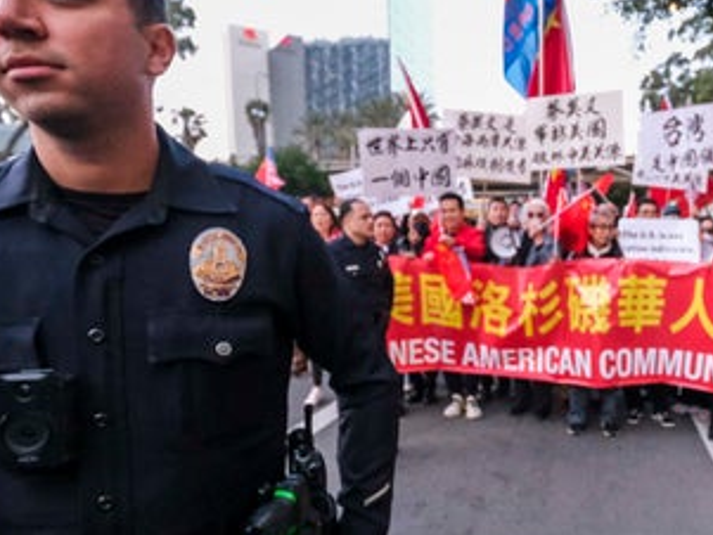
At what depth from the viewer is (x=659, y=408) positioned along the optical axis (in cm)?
542

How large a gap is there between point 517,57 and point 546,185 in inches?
53.9

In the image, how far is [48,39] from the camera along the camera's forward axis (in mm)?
1196

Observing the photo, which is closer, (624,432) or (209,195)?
(209,195)

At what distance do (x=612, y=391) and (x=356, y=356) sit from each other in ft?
14.7

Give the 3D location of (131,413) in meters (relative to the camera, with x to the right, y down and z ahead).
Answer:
(-0.33, 0.24, 1.18)

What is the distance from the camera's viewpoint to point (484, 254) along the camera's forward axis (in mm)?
6918

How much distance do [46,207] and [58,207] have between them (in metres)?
0.02

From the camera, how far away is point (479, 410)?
5929mm

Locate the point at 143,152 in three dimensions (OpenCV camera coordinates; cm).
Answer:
(-34, -20, 131)

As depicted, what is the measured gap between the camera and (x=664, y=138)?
574cm

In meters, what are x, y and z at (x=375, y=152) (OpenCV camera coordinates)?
(0.28, -1.06, 6.44)

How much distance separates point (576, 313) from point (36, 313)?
16.0 feet

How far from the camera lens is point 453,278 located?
614 cm

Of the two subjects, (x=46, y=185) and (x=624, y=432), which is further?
(x=624, y=432)

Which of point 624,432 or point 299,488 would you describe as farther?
point 624,432

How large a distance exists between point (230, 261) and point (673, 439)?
467cm

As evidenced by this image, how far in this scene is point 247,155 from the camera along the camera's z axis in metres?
83.8

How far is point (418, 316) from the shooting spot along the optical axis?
6436 mm

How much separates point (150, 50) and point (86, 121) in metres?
0.21

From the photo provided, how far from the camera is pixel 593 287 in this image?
5362mm
